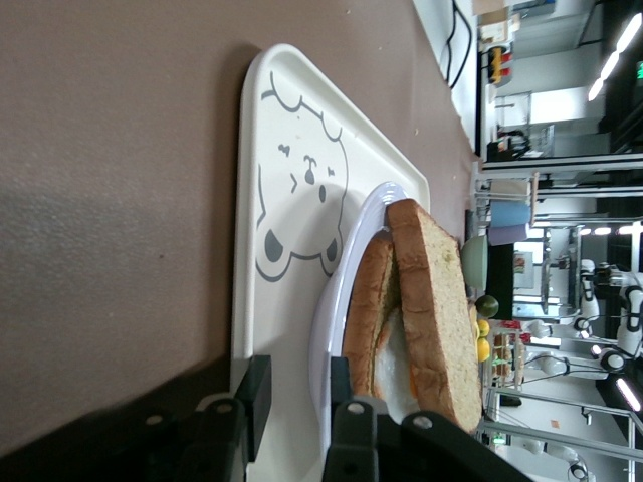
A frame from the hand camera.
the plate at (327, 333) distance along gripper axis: 1 inch
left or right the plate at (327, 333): right
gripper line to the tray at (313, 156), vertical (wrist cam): up 4 inches
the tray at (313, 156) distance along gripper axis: 3 inches
